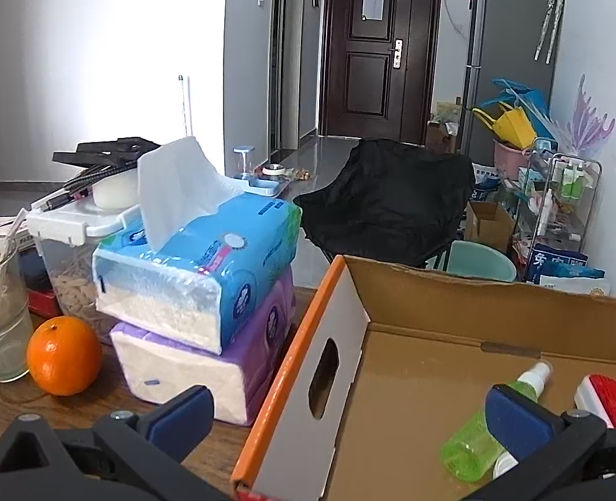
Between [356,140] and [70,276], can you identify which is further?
[356,140]

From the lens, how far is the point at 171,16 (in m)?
2.22

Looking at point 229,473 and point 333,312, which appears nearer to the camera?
point 229,473

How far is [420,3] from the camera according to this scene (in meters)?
3.69

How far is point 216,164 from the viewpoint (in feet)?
8.57

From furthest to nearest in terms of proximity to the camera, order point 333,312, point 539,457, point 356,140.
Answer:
1. point 356,140
2. point 333,312
3. point 539,457

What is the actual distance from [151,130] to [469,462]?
2767 millimetres

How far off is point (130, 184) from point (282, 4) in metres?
3.51

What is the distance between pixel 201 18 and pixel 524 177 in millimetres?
2012

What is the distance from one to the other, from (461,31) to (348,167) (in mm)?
3138

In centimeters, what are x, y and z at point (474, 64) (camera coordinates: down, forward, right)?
(-119.4, 238.0, 101.7)

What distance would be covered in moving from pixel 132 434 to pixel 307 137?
4403 mm

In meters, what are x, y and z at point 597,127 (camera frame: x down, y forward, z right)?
(-0.590, 1.565, 1.292)

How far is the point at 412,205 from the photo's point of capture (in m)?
1.47

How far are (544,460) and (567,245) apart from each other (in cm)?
192.2

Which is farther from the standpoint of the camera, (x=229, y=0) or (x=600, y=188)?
(x=229, y=0)

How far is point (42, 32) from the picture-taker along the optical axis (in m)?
2.46

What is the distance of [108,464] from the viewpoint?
8.0cm

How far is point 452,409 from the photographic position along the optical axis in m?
0.29

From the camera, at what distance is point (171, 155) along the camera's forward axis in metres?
0.26

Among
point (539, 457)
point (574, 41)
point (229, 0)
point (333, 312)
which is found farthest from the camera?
point (229, 0)

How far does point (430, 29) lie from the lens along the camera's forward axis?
12.365 ft

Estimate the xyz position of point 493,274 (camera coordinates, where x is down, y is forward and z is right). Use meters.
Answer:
(0.093, 1.666, 0.773)
